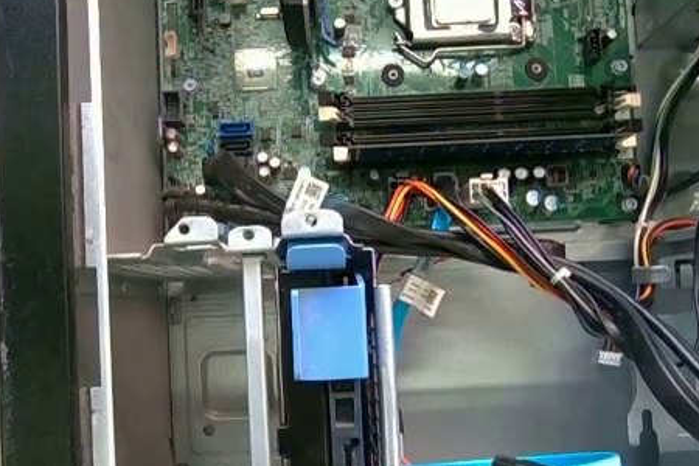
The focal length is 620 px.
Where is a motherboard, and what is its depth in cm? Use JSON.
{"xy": [365, 44], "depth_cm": 32.0}
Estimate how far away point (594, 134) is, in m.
0.311
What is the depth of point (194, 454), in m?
0.323
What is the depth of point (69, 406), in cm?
15.7
